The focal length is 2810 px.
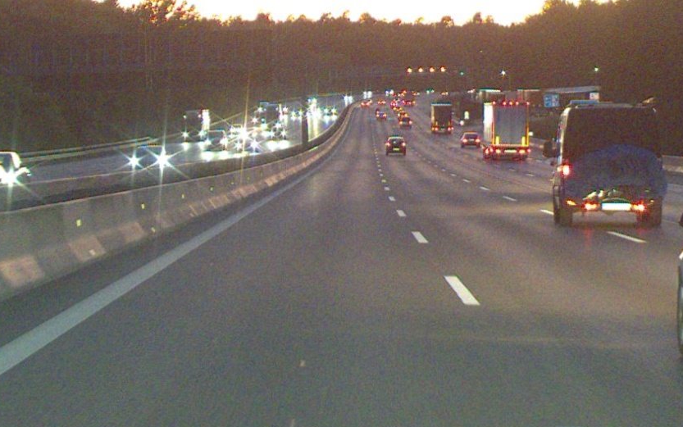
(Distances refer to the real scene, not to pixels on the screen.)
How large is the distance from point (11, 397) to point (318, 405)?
5.96 feet

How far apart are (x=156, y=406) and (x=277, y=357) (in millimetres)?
3584

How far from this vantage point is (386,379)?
58.1ft

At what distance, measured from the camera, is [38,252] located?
29.3 m

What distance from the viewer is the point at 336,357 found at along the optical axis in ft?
63.2

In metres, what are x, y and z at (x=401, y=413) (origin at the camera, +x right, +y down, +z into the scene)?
(0.33, 1.08, 15.33)

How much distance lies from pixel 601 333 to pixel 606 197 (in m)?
30.4

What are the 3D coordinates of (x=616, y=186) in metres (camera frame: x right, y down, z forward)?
(5.08, -0.50, 51.84)

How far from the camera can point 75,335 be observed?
21301 millimetres

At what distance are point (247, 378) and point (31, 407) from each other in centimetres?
232

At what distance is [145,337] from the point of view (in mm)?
21152

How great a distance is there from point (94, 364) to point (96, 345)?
68.2 inches

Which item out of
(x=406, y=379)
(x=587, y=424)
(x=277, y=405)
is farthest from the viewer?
(x=406, y=379)

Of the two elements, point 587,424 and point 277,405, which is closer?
point 587,424

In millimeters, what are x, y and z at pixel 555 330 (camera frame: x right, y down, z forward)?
(1674, 911, 21976)

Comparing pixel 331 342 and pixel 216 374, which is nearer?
pixel 216 374

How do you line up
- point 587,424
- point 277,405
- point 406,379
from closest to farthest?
point 587,424
point 277,405
point 406,379

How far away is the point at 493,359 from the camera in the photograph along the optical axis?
1916cm

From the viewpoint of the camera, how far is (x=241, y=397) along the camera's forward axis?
1629 centimetres

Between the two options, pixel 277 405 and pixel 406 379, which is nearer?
pixel 277 405

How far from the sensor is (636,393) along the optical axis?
54.4 feet

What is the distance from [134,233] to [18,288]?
498 inches

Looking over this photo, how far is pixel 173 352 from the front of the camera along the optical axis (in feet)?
64.1
